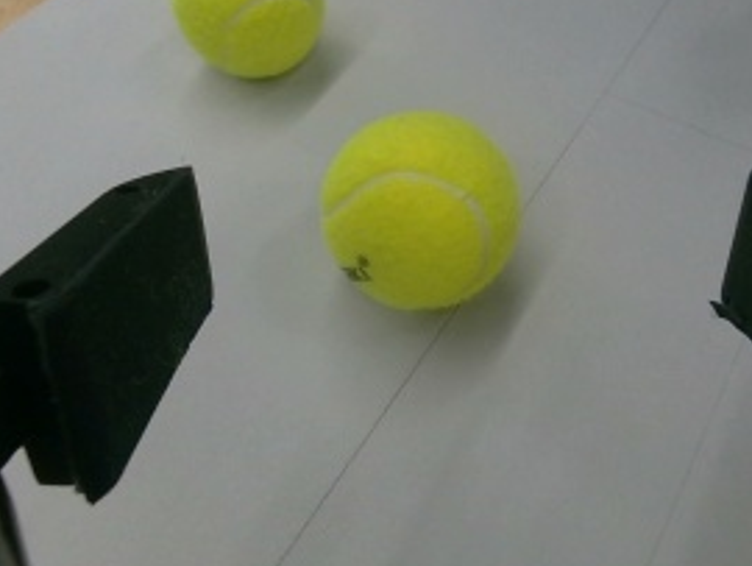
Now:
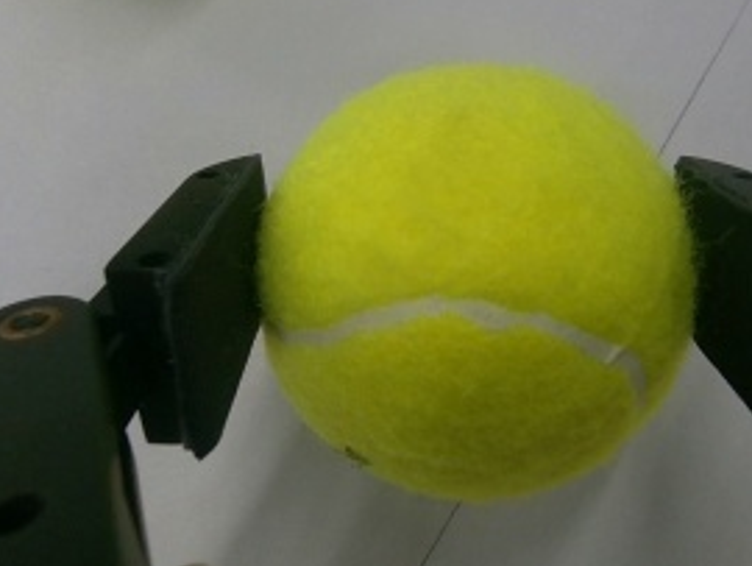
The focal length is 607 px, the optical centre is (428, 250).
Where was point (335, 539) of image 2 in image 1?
[351, 370]
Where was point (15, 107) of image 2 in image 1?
[196, 169]
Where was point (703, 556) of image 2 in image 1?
[559, 381]
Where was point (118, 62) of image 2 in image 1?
[250, 148]
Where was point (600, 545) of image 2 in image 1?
[499, 375]
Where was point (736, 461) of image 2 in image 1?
[579, 334]
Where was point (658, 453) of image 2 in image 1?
[534, 330]
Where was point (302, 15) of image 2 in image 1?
[348, 125]
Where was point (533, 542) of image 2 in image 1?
[461, 373]
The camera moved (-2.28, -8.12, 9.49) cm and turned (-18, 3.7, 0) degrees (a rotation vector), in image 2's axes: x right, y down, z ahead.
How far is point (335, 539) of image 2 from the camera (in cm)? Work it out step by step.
In image 1: (351, 370)
Lens distortion: small
Corrected for the turn = (351, 370) rotated by (18, -3.7, 0) degrees = (312, 178)
Parallax in y = 178 - 539 = -361 px
Pixels from centre = 178 - 250 = -72 px
Depth = (focal length * move down - pixels from centre * move ahead) / parallax = (607 * (-8.12) - (-72) * 9.49) / (-361) = (-4928.84 - (-683.28)) / (-361) = -4245.56 / (-361) = 11.8 cm
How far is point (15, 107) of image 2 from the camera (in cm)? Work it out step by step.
In image 1: (196, 169)
Lens distortion: small
Corrected for the turn = (196, 169) rotated by (18, -3.7, 0) degrees = (123, -47)
Parallax in y = -47 - 107 = -154 px
Pixels from centre = -47 - 250 = -297 px
Depth = (focal length * move down - pixels from centre * move ahead) / parallax = (607 * (-8.12) - (-297) * 9.49) / (-154) = (-4928.84 - (-2818.53)) / (-154) = -2110.31 / (-154) = 13.7 cm
